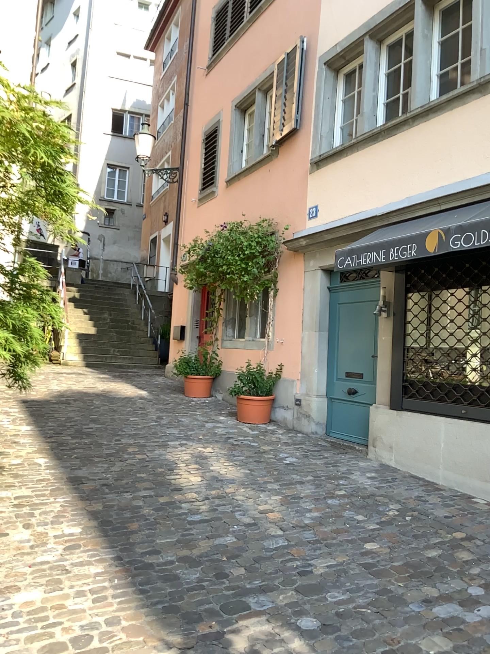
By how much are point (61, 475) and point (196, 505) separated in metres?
1.24

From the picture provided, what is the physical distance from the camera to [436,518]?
3.85m

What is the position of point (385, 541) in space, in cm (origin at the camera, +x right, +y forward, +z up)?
(88, 341, -136)

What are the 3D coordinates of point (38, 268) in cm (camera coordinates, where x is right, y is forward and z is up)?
(-87, 226, 24)

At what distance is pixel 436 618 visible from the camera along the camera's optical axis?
2549 mm

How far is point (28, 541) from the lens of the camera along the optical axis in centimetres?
316

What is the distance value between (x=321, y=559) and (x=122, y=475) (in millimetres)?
1943

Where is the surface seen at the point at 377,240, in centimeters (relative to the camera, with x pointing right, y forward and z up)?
(118, 487, 76)

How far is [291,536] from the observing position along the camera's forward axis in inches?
134

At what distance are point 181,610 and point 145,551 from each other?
0.63 metres

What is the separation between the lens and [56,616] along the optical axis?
2.42 meters

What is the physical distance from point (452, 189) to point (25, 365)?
3.85 metres

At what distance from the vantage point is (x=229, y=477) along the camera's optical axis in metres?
4.52

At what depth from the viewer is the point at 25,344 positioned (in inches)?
101

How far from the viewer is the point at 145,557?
303 centimetres

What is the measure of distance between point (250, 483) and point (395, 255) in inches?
87.6

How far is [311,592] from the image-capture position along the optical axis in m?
2.74
